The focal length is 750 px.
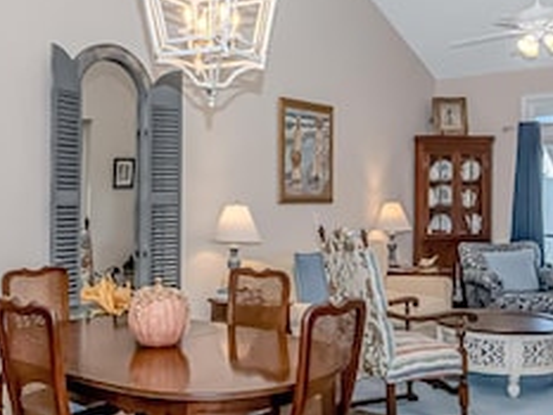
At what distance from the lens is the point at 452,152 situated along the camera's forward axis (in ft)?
26.6

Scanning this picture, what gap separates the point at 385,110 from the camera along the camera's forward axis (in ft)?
24.6

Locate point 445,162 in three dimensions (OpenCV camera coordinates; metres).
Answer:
(1.80, -0.49, 8.14)

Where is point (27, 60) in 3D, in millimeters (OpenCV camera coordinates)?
(-1431, -843, 4188)

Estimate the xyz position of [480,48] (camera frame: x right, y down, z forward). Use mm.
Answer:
(2072, -1629, 7755)

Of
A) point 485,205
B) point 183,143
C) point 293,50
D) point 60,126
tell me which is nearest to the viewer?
point 60,126

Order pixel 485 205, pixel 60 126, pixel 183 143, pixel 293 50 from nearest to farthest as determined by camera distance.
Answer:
pixel 60 126 < pixel 183 143 < pixel 293 50 < pixel 485 205

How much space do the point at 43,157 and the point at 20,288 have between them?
3.06 feet

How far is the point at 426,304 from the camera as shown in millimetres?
6089

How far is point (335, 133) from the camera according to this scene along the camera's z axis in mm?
6718

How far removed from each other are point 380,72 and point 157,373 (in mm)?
5367

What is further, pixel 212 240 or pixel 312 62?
pixel 312 62

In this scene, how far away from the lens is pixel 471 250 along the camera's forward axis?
7101 mm

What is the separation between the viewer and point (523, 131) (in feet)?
26.3

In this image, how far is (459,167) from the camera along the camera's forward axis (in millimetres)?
8131

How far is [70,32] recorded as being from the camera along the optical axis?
14.5 feet

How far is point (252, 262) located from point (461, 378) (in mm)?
1906

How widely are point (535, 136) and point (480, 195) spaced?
2.71ft

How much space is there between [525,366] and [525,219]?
313cm

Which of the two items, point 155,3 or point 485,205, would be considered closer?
point 155,3

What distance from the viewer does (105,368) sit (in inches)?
104

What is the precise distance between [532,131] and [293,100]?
3146 mm

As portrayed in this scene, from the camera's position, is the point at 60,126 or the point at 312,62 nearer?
the point at 60,126
